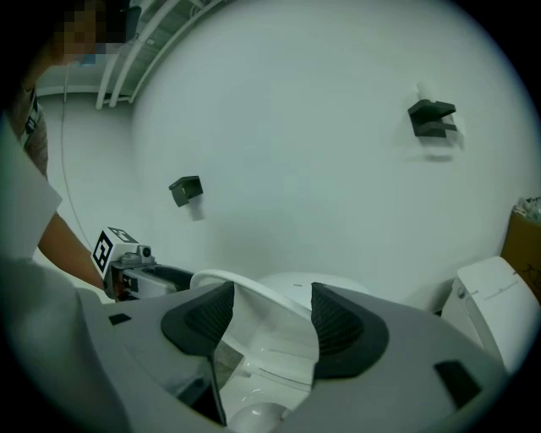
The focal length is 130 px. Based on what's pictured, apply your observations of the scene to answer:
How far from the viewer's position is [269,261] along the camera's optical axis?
615mm

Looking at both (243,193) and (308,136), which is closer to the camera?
(308,136)

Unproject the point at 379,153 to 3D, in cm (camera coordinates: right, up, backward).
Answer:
(35.4, 21.1, -31.5)

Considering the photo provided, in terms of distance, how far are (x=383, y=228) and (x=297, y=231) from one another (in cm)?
33.3

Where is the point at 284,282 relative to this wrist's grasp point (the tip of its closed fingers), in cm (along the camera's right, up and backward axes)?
(4.2, -10.8, -19.4)

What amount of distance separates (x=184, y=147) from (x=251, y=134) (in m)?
0.463

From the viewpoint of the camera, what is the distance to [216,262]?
786 mm

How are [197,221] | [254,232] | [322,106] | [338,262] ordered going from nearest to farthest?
1. [322,106]
2. [338,262]
3. [254,232]
4. [197,221]

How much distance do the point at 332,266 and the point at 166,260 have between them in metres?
1.618

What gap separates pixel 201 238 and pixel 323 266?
736 mm

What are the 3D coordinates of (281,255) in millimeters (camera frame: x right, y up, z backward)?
(52, -175, -575)

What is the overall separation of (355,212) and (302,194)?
0.204m

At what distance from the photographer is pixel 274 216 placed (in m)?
0.530

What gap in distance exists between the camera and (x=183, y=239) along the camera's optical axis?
0.880m

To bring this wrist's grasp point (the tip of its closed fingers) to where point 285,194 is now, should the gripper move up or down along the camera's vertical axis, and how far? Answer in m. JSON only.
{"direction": "up", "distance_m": 0.142}

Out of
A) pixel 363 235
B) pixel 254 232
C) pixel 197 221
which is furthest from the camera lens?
pixel 197 221

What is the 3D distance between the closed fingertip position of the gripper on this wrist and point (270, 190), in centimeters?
42.5

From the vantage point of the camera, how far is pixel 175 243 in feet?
3.134

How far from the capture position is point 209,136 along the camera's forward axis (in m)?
0.529

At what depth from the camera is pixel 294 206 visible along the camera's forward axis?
484 millimetres

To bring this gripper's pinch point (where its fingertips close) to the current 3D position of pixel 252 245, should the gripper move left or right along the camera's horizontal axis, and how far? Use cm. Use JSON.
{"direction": "left", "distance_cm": 8.4}

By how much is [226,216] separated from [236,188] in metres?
0.166

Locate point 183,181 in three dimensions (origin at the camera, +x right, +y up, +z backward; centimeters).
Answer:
(-43.9, 18.6, -56.1)

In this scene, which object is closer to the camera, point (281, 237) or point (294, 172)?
point (294, 172)

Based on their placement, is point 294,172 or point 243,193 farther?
point 243,193

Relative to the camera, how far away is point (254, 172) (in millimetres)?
502

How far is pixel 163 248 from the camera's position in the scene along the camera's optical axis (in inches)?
44.00
